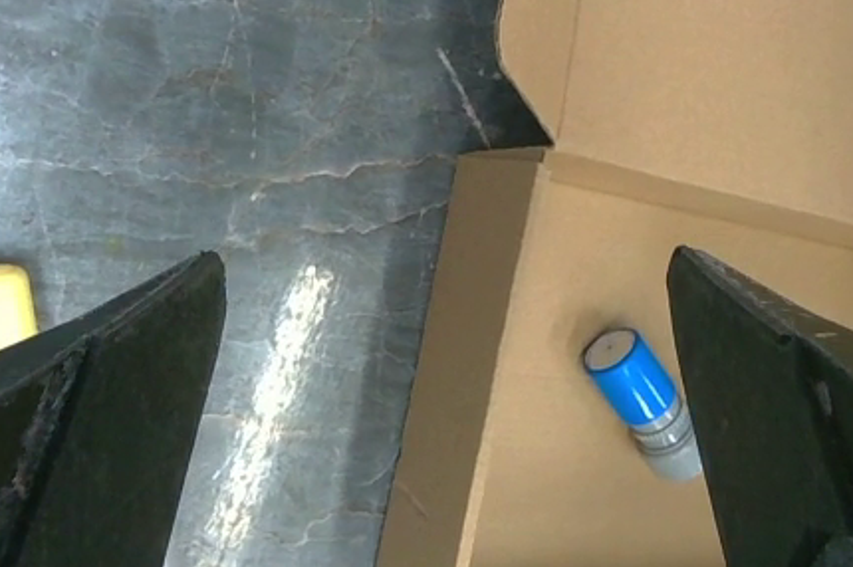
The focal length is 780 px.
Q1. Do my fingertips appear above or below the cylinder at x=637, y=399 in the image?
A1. above

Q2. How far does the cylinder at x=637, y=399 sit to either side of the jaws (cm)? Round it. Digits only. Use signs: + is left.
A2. -8

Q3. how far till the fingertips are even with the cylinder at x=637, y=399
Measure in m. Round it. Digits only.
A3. 0.05

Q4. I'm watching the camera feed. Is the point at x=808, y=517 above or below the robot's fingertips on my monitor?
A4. below

